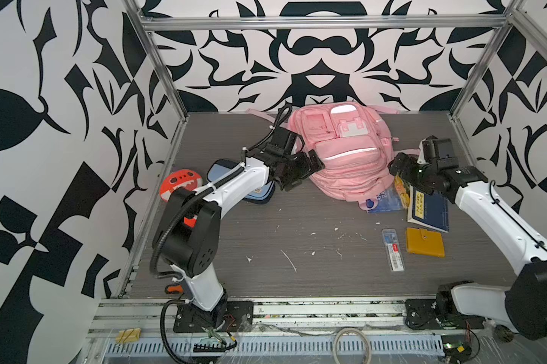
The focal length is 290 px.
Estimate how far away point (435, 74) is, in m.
1.156
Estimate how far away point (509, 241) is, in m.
0.471
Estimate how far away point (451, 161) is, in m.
0.654
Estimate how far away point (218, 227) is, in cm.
49.9
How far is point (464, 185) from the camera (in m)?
0.572
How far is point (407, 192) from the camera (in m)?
0.983
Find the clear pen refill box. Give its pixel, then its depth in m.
(392, 248), 0.857 m
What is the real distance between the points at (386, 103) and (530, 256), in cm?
90.1
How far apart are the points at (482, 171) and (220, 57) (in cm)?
109.0
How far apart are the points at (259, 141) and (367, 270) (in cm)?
48.3
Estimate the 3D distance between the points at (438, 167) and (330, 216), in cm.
40.9
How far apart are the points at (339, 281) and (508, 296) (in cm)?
44.8
